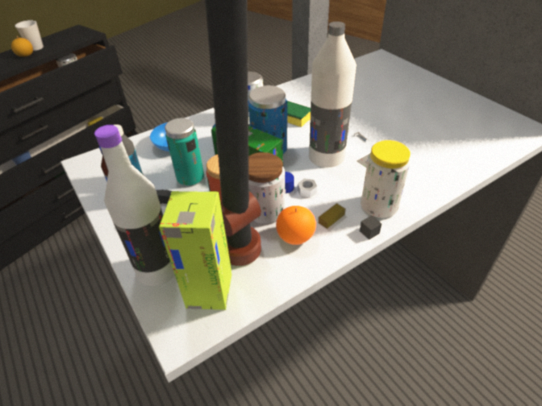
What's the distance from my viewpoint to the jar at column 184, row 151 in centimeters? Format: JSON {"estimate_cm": 85.2}
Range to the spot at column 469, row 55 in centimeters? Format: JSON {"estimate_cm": 115.1}
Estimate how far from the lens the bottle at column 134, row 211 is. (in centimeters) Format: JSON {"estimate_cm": 60.5}
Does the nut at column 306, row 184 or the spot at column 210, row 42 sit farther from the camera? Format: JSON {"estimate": "nut at column 306, row 184"}
